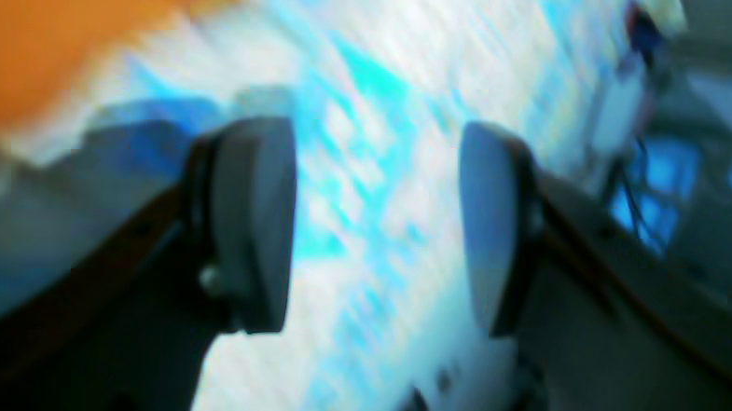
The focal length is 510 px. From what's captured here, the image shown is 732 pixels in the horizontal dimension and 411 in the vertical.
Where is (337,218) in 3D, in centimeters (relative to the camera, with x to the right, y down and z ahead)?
(-1.3, 0.5, 22.2)

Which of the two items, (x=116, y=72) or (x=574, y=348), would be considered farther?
(x=116, y=72)

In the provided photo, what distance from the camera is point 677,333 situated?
5.9 cm

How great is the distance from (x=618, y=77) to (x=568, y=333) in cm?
75.3

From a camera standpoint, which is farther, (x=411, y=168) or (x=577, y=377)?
(x=411, y=168)

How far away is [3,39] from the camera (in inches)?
3.60

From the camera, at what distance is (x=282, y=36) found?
150 millimetres

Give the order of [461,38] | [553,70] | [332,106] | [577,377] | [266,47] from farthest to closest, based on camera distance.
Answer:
[553,70], [461,38], [332,106], [266,47], [577,377]

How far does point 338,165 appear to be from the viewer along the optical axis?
206 mm

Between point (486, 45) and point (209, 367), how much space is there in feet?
0.713

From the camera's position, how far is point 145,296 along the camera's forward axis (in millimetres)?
74

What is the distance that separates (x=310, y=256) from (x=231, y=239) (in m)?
0.129

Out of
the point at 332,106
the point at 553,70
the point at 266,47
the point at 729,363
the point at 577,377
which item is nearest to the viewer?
the point at 729,363

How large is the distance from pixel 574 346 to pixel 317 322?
18.1 centimetres

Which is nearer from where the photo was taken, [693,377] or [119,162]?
[693,377]

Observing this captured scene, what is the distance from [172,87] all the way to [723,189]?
1.006 m

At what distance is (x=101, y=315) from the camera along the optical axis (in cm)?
6.4

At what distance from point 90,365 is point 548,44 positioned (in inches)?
15.64

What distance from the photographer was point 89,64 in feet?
0.350

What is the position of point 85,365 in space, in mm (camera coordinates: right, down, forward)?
(-33, 19, 61)

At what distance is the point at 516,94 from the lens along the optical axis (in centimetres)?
37.2

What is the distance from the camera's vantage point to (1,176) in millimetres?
101

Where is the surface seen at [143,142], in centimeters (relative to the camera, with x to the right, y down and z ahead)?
(-5.5, -1.6, 12.5)
